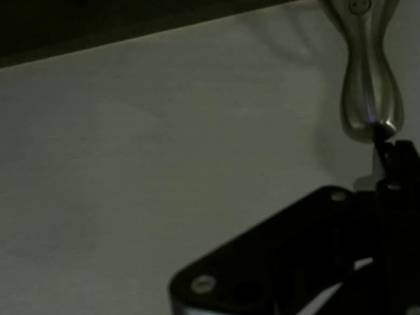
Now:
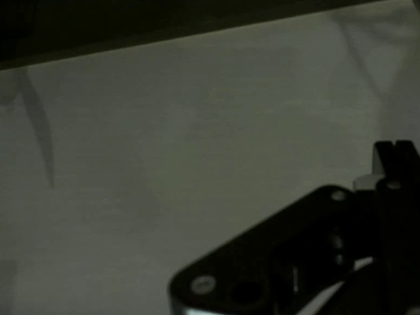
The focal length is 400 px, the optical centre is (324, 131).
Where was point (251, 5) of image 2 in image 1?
[167, 8]
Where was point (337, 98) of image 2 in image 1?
[264, 103]
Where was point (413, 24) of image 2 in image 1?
hidden
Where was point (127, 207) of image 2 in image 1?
[47, 234]
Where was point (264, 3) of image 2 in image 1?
[181, 6]
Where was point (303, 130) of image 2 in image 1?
[231, 138]
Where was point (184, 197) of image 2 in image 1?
[109, 219]
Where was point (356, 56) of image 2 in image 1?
[281, 58]
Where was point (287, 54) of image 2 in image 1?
[209, 59]
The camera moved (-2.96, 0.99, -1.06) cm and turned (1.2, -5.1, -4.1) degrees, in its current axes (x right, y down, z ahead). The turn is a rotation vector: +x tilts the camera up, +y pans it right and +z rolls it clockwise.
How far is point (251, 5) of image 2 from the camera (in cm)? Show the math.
Same point in image 1: (167, 8)
Lens distortion: small
With the camera's turn undone = (167, 8) rotated by (-1.2, 5.1, 4.1) degrees = (216, 11)
Disparity in x = 216 - 251 = -35 px
Pixels from centre = 216 - 324 = -108 px
Depth = (focal length · move right - pixels from centre · move ahead) / disparity = (400 · (-2.96) - (-108) · (-1.06)) / (-35) = (-1184 - 114.48) / (-35) = -1298.48 / (-35) = 37.1 cm
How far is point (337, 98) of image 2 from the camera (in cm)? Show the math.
Same point in image 1: (264, 103)
Lens distortion: small
With the camera's turn undone = (264, 103) rotated by (-1.2, 5.1, 4.1) degrees = (302, 109)
Disparity in x = 302 - 337 = -35 px
Pixels from centre = 302 - 324 = -22 px
Depth = (focal length · move right - pixels from centre · move ahead) / disparity = (400 · (-2.96) - (-22) · (-1.06)) / (-35) = (-1184 - 23.32) / (-35) = -1207.32 / (-35) = 34.5 cm
